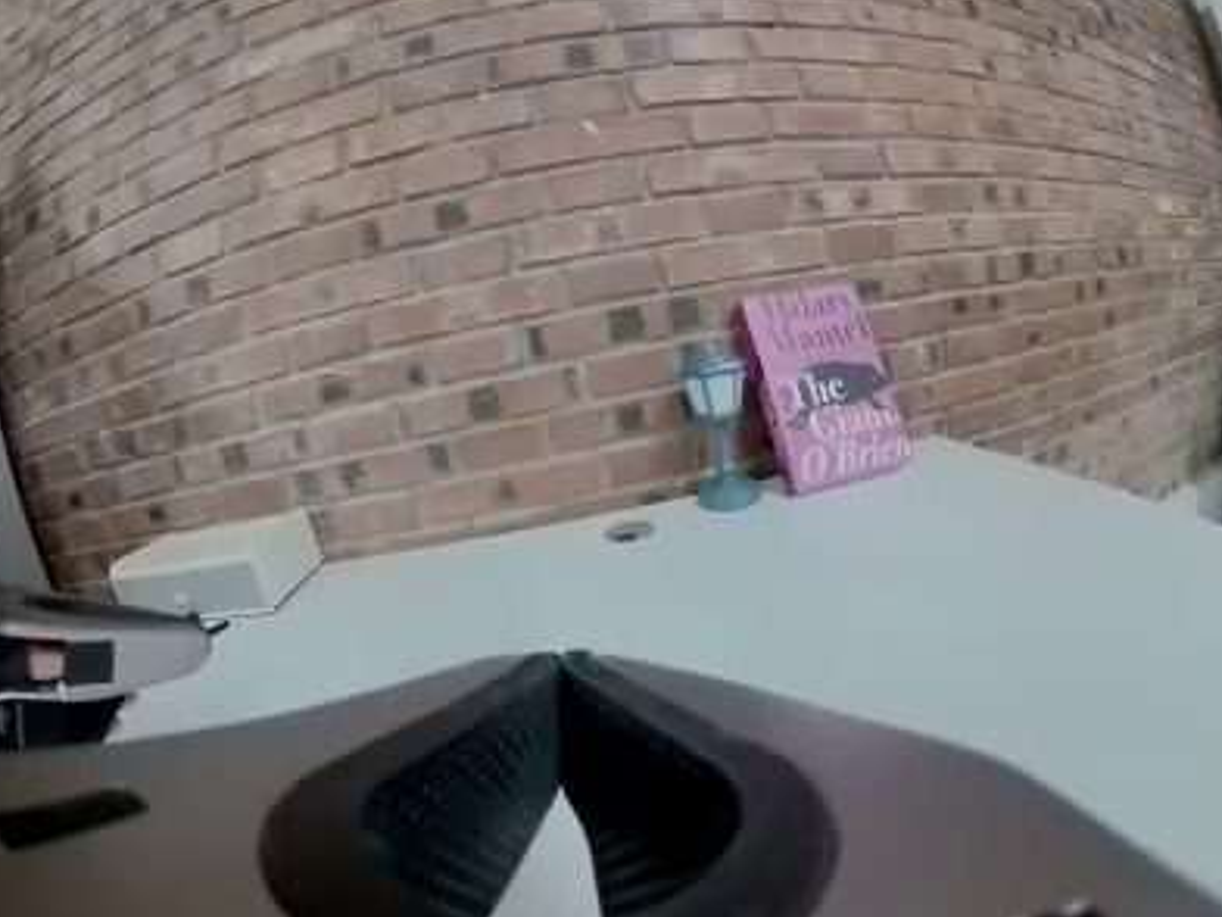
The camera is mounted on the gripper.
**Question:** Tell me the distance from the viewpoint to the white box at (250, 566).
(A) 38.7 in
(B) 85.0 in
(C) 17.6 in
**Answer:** (C)

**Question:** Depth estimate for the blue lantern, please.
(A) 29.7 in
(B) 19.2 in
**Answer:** (B)

